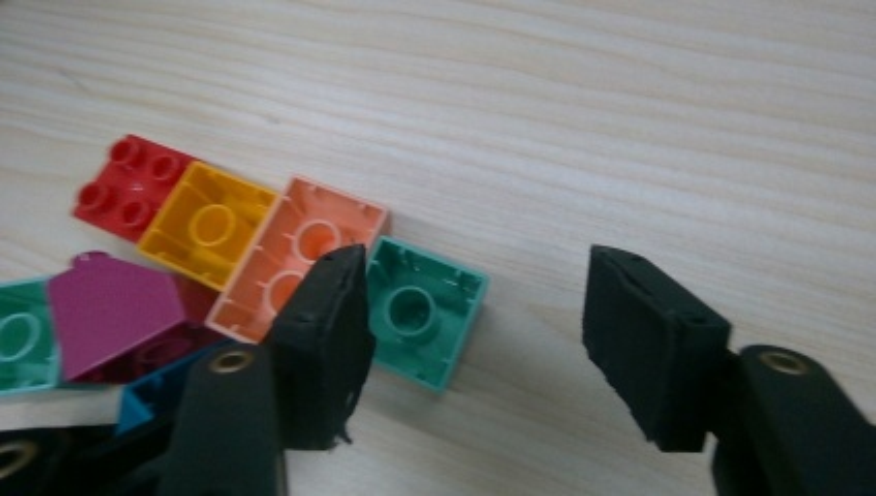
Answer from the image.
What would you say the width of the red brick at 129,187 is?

0.030 m

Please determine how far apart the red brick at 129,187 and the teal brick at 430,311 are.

0.103 m

